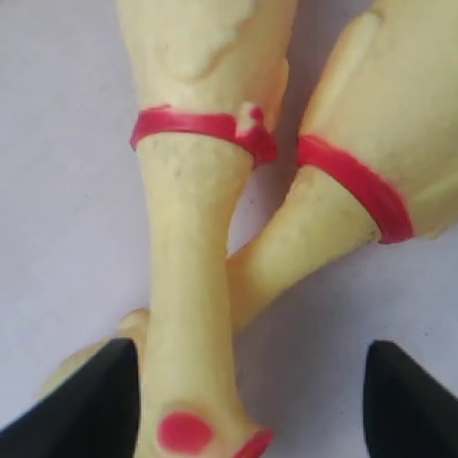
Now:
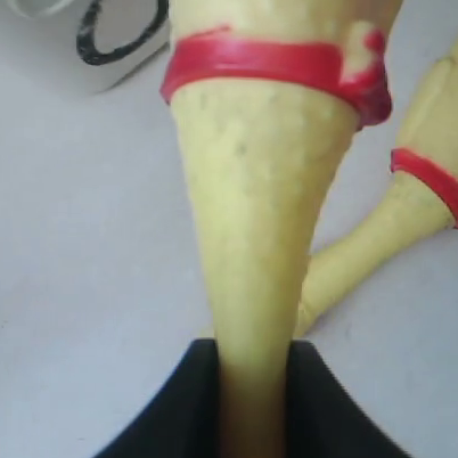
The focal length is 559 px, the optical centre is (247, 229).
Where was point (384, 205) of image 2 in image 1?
[288, 213]
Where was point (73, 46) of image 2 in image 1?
out of view
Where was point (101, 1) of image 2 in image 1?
out of view
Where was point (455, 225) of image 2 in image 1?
[380, 238]
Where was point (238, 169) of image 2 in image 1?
moved
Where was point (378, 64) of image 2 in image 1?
moved
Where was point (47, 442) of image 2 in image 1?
out of view
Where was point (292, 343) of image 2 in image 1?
on the gripper
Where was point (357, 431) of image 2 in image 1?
on the gripper
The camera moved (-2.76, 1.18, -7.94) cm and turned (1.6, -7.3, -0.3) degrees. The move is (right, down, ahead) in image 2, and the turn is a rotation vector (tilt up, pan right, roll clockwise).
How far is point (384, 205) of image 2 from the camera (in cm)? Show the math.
In image 1: (288, 213)
Lens distortion: small
Without the rotation = (288, 213) rotated by (-1.6, 7.3, 0.3) degrees = (361, 229)
Shift in y = 229 - 205 = 24 px
Pixels from centre = 229 - 229 = 0 px
Depth = (focal length · move down - pixels from centre · move ahead) / shift = (559 · 1.18 - 0 · (-7.94)) / 24 = (659.62 - 0) / 24 = 659.62 / 24 = 27.5 cm
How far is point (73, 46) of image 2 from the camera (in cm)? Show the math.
In image 1: out of view, so can't triangulate
Estimated depth ≈ 29.9 cm
